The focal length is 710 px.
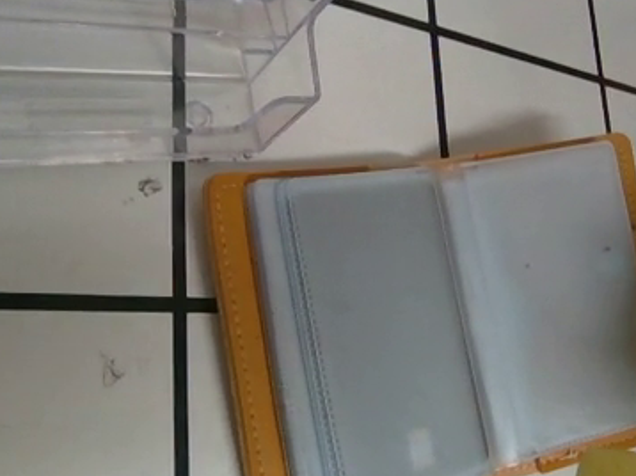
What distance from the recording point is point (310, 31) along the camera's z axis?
0.717 feet

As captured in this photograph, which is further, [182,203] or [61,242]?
[182,203]

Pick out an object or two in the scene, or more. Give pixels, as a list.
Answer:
- clear tray [59, 27]

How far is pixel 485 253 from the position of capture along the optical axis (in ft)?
0.74

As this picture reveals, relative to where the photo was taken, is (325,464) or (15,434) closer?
(15,434)

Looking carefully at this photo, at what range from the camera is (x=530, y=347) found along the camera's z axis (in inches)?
9.01

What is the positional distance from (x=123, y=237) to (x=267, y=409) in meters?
0.06

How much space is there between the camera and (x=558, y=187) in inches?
8.94

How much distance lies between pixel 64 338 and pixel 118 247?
0.03 m

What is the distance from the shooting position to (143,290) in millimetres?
172

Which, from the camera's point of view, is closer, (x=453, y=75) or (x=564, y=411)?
(x=564, y=411)

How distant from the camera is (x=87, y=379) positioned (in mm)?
161

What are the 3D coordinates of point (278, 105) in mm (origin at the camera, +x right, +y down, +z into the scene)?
(-12, -39, 206)

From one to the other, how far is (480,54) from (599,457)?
0.20 meters

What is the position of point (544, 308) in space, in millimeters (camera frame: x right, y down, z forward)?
(72, 22, 231)

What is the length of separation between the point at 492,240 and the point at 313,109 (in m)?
0.07

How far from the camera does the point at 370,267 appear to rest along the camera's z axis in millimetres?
200

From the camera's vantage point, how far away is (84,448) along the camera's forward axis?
157mm
